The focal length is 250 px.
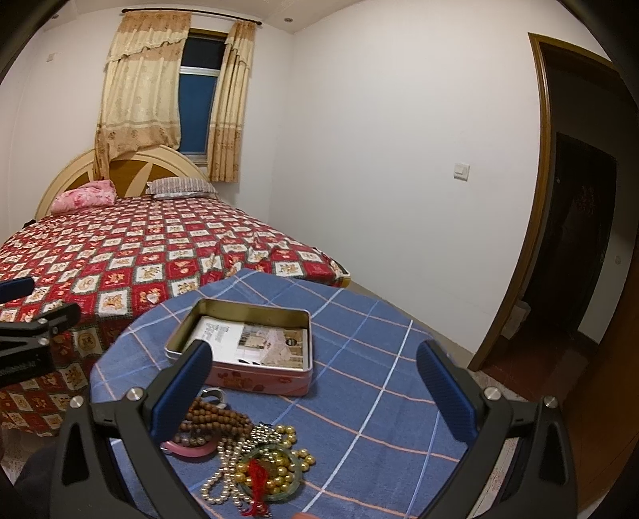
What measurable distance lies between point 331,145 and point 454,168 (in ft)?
3.52

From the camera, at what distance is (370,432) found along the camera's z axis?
25.0cm

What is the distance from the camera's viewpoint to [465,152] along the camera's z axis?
40.71 inches

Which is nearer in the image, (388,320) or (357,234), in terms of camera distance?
(388,320)

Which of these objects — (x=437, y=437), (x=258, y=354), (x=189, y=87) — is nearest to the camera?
(x=437, y=437)

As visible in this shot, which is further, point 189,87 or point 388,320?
point 189,87

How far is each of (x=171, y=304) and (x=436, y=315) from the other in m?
1.42

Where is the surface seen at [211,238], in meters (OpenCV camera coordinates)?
(-0.385, -0.132, 0.877)

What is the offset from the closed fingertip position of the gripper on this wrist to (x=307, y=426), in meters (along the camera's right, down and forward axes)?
(-0.007, 0.150, 0.126)

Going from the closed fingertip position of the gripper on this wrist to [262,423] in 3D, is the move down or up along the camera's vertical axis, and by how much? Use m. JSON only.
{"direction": "down", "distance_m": 0.132}

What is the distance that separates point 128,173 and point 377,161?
2105 millimetres

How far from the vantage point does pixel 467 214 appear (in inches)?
43.58

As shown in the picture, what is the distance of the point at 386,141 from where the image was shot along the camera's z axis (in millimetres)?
1425

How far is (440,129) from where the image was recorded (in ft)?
3.64

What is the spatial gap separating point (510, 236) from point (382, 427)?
3.942 feet

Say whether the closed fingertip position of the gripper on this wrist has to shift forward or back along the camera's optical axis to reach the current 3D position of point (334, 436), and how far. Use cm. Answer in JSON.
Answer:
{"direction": "forward", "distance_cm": 11.5}

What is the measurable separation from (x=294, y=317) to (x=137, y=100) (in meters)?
2.37

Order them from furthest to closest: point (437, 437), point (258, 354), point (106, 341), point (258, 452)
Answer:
point (106, 341), point (258, 354), point (437, 437), point (258, 452)

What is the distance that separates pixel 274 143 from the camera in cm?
245.8

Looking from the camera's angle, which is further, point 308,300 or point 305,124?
point 305,124

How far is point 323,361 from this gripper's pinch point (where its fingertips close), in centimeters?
26.2

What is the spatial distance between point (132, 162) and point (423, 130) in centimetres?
232.8

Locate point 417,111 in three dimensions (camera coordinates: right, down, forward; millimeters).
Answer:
(660, -1014, 1189)

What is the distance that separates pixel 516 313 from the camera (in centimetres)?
135.7

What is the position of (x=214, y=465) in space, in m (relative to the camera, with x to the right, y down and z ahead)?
(-0.102, 0.201, 0.180)

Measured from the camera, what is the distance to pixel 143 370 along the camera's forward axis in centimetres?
26.6

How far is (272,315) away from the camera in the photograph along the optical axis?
422 mm
